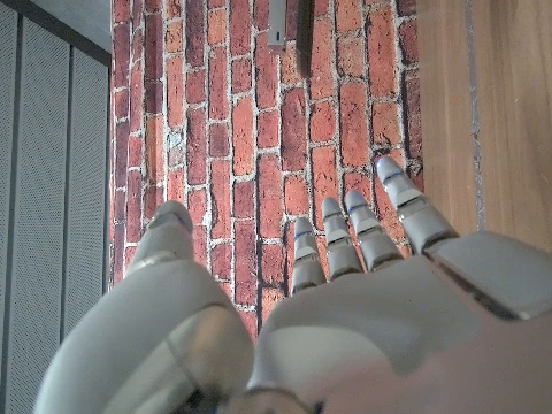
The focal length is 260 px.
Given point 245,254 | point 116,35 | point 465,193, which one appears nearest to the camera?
point 465,193

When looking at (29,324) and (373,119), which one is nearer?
(373,119)

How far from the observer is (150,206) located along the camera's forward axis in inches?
29.42

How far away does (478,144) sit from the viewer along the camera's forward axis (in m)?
0.25

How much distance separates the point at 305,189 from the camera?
590mm

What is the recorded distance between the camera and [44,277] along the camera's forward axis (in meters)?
1.21

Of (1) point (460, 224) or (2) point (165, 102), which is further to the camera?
(2) point (165, 102)

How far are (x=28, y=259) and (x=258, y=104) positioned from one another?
47.35 inches

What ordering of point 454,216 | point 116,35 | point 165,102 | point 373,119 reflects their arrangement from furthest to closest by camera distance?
point 116,35 → point 165,102 → point 373,119 → point 454,216

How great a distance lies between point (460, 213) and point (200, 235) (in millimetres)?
569

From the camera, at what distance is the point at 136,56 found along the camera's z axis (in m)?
0.81

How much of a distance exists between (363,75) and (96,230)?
145.6cm

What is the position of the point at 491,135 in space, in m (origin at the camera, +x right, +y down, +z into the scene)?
(0.203, -0.062, 0.227)

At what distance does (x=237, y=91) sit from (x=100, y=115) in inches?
47.78

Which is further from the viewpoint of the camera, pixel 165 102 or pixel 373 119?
pixel 165 102

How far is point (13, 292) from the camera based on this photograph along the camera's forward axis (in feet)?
3.65

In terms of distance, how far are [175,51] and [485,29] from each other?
0.76 meters

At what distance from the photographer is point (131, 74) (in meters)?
0.81

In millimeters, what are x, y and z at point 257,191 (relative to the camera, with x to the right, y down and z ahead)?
(-43, -34, 632)

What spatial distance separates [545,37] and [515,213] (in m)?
0.11

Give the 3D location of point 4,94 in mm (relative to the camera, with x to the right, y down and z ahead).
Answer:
(-1110, -422, 1157)

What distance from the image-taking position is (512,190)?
195mm

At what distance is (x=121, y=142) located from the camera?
809 millimetres
